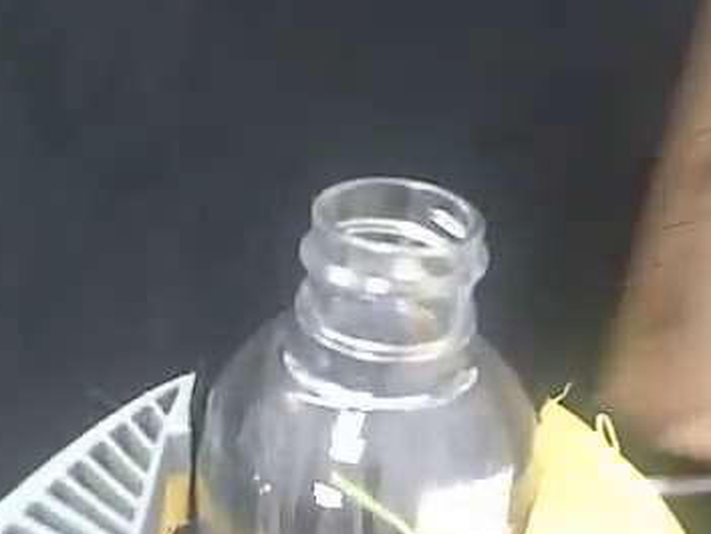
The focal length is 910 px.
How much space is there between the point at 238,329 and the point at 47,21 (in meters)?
0.10

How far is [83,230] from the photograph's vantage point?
0.801 feet

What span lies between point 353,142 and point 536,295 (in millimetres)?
65

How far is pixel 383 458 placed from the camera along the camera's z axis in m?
0.10

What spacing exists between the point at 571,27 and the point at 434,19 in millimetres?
37

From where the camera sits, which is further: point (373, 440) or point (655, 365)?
point (655, 365)

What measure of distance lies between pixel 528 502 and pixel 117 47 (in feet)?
0.60

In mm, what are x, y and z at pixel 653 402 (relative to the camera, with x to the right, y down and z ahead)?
(70, 32, 218)

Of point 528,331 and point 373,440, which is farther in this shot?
point 528,331

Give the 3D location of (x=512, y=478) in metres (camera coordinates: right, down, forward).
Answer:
(0.018, 0.025, 0.108)

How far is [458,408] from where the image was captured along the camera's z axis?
4.23 inches

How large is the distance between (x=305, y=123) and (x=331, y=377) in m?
0.15

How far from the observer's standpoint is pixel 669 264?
0.23m

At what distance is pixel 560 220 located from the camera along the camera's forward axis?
0.820 ft

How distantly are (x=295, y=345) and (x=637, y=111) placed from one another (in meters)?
0.17

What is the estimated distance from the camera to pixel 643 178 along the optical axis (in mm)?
251

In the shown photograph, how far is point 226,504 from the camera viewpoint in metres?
0.12

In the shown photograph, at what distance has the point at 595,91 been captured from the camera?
252 mm

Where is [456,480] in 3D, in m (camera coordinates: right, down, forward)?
(0.012, 0.024, 0.105)

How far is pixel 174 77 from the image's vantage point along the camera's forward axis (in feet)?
0.81

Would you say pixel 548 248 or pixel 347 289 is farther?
pixel 548 248
